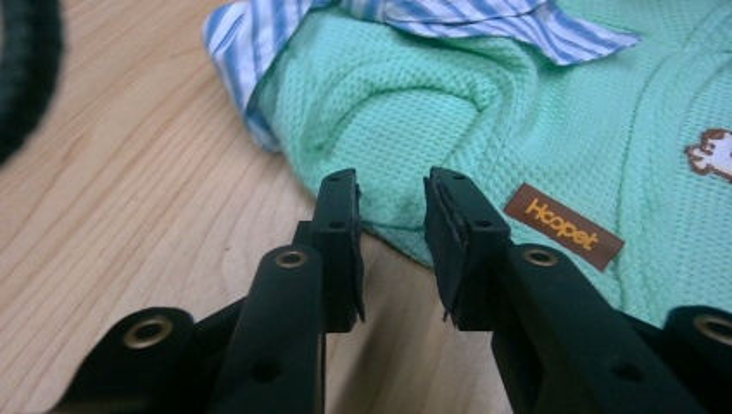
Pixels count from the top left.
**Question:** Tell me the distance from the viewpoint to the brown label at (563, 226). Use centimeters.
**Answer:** It's 10.5 centimeters away.

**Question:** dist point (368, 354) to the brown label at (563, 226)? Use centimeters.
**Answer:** They're about 6.5 centimeters apart.

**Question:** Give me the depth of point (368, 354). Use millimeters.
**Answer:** It's 97 millimeters away.

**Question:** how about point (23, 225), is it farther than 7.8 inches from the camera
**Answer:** No.

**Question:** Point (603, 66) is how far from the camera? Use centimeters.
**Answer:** The depth is 13.6 centimeters.

